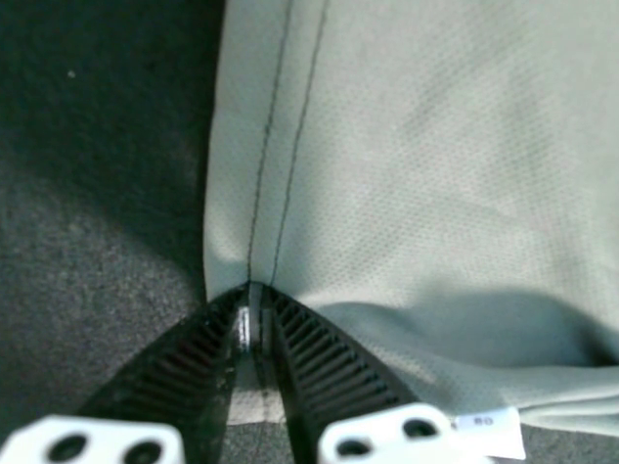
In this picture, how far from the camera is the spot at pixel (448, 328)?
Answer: Approx. 0.150 m
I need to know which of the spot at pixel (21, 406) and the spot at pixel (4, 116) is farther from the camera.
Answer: The spot at pixel (21, 406)
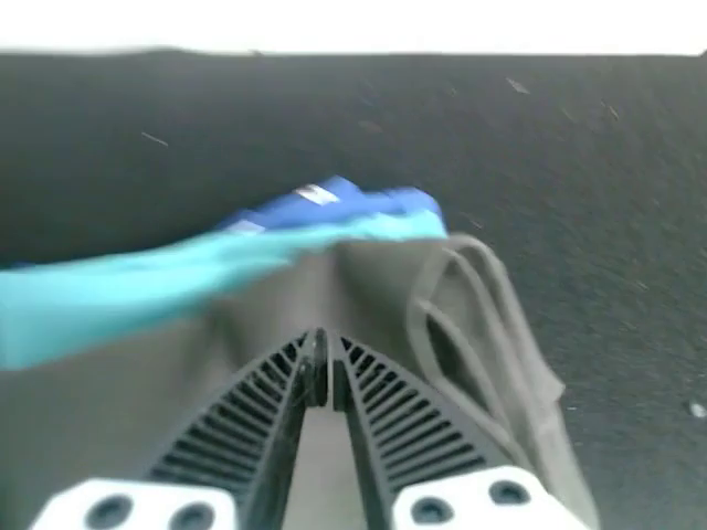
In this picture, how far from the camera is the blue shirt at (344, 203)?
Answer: Approx. 0.227 m
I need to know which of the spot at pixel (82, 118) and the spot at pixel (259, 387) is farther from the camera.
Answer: The spot at pixel (82, 118)
